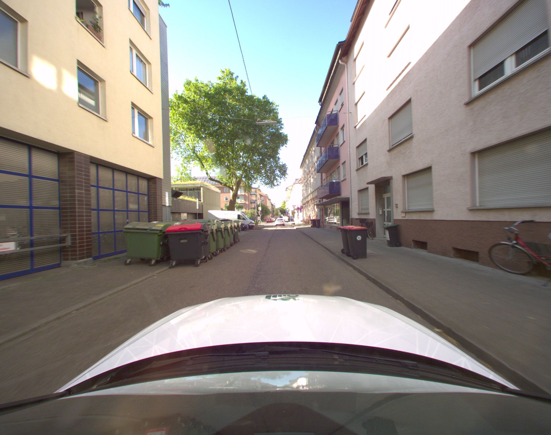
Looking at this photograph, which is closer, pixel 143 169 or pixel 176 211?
pixel 143 169

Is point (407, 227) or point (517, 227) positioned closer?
point (517, 227)

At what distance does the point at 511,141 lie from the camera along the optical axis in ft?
14.9

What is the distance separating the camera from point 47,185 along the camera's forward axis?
6274mm

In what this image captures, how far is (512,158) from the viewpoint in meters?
4.55

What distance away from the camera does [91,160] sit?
7.43m

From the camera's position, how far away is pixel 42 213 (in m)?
6.13

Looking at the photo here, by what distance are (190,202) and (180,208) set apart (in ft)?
9.27

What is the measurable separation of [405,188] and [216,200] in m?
36.6

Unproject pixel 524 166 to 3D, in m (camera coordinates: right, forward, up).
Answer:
(5.15, 4.34, 1.03)

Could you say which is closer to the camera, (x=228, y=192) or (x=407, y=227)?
(x=407, y=227)

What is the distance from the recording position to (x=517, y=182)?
4.45 meters

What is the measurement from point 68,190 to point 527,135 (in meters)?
12.2

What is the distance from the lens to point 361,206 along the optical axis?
510 inches

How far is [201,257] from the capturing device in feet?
22.9

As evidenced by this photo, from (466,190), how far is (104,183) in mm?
12283

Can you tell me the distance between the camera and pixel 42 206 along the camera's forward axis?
6113 mm

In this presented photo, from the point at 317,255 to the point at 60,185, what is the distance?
29.8 ft

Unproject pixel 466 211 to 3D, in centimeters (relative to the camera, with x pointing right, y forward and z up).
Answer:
(501, 553, 14)

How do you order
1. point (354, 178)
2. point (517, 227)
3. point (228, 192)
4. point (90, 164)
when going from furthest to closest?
point (228, 192) > point (354, 178) > point (90, 164) > point (517, 227)

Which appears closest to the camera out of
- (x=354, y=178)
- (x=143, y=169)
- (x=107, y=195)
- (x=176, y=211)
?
(x=107, y=195)

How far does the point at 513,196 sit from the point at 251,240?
12869 mm

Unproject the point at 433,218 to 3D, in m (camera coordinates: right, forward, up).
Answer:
(5.03, 6.72, -0.09)
